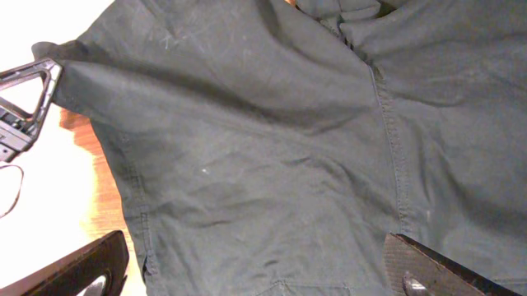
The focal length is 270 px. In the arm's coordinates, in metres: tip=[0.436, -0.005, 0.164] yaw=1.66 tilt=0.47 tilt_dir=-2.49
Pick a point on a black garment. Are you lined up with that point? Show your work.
Black garment: at (297, 143)
Going straight down, the gripper lands at: (307, 176)
Offset right in the image ≈ -0.010 m
Offset up in the image ≈ 0.033 m
Image right, in the arm's axes = (cos(yaw), sin(yaw)) = (cos(1.66), sin(1.66)) = (-0.089, 0.996)
Image up, in the arm's axes = (-sin(yaw), cos(yaw)) = (-0.996, -0.089)
Move = offset right × image right + offset up × image up = -0.010 × (-0.089, 0.996) + 0.033 × (-0.996, -0.089) = (-0.032, -0.013) m
Goal = tip + move = (0.436, -0.005) + (-0.032, -0.013) = (0.404, -0.018) m
Distance to move = √((-0.032)² + (-0.013)²) = 0.035 m
Lined up (within 0.02 m)? 0.035 ≥ 0.02, so no
